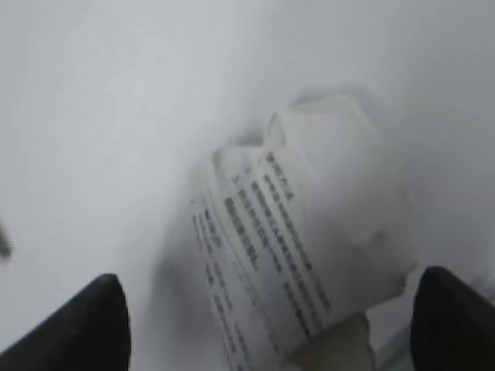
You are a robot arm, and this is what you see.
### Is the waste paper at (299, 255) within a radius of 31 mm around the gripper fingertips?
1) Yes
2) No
1) Yes

